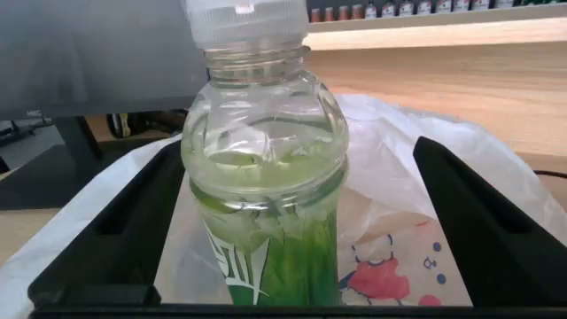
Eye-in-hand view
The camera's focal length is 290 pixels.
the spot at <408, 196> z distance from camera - 22.1 centimeters
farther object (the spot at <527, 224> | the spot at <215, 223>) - The spot at <215, 223>
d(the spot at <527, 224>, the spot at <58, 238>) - 16.3 centimeters
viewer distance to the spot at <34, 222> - 37.3 centimeters
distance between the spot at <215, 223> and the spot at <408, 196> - 16.4 centimeters
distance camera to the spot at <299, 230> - 10.9 centimeters
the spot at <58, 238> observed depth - 12.0 centimeters
